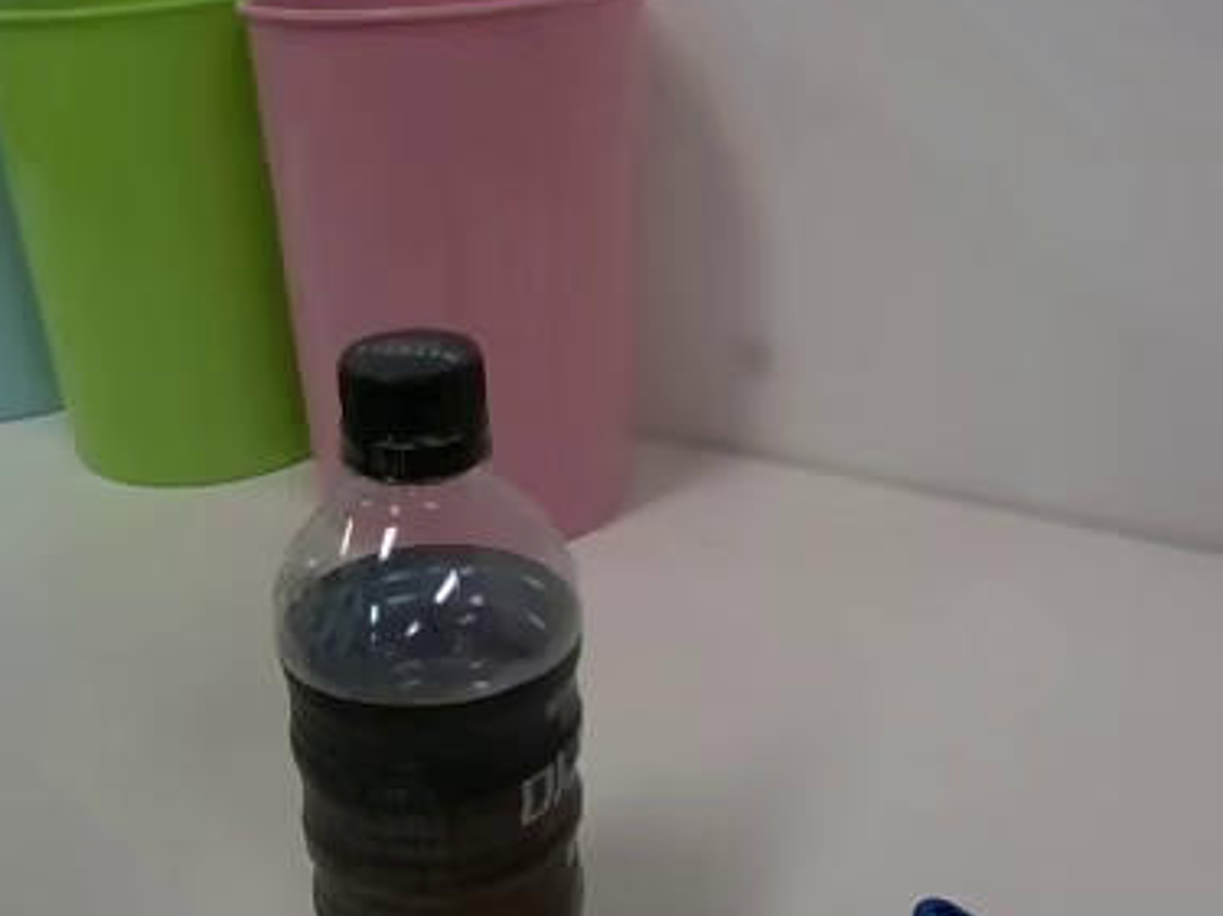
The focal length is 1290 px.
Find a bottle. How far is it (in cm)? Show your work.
Position in the image: (432, 744)
Endpoints: (288, 705), (582, 705)
Size in pixels = 582 - 288 = 294 px
Physical size: about 6.5 cm
Distance = focal length * physical size / size in pixels = 1290 * 6.5 / 294 = 28.5 cm
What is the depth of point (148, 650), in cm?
51.0
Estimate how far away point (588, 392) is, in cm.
53.7
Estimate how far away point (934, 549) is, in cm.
53.6
